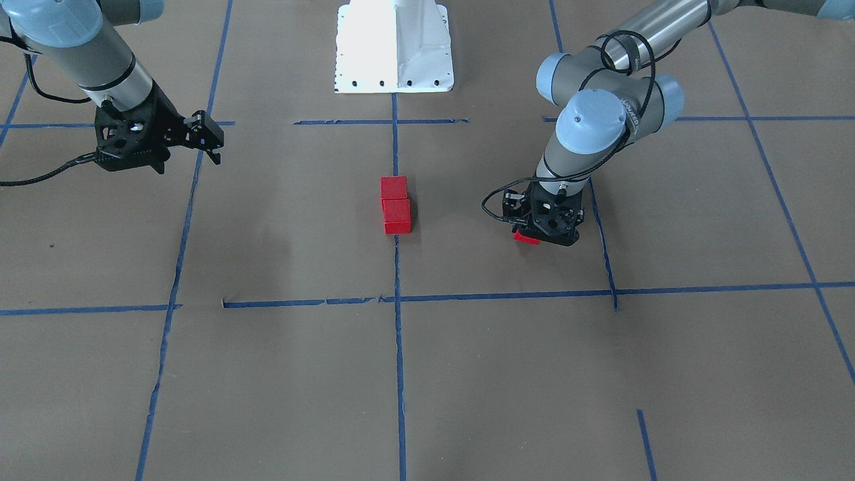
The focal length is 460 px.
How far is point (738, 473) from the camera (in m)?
0.743
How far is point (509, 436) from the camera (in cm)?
75.1
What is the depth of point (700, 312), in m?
0.849
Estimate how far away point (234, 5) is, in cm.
112.2
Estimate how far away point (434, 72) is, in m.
1.042
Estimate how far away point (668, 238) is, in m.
0.917
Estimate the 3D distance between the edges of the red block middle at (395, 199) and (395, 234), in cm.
6.5
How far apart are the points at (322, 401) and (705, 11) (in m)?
0.881
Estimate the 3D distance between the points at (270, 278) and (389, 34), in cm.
54.8
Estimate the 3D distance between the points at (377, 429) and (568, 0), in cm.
111.4
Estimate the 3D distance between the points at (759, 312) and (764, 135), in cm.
42.6
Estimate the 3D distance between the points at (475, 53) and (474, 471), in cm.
88.6
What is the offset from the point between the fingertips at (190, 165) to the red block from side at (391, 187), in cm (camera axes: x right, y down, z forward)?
32.0, 2.2, 11.8
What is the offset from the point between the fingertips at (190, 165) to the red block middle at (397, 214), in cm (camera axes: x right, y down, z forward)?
33.3, 7.4, 9.4
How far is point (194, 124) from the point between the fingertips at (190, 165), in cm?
10.7
